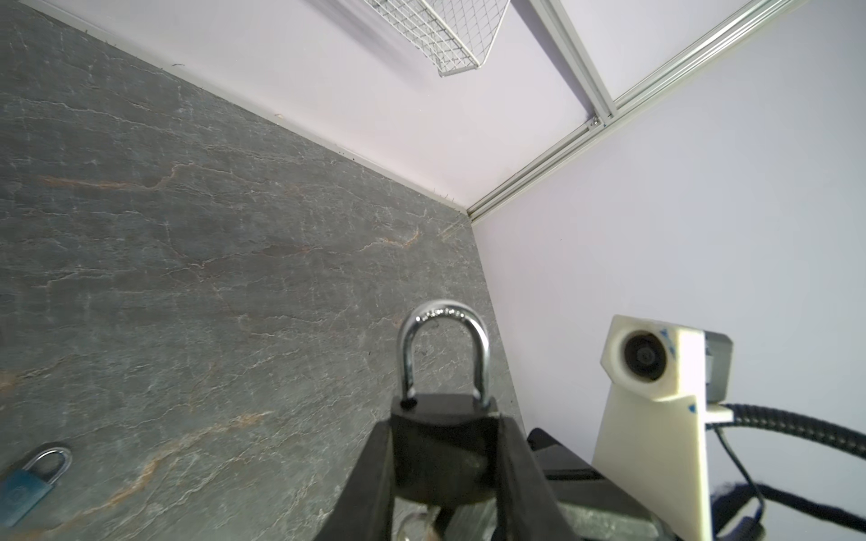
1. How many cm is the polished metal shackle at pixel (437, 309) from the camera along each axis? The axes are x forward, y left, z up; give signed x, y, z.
(8.3, 0.0, -1.1)
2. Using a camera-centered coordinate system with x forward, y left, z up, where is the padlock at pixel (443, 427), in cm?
(8.4, -0.1, -4.1)
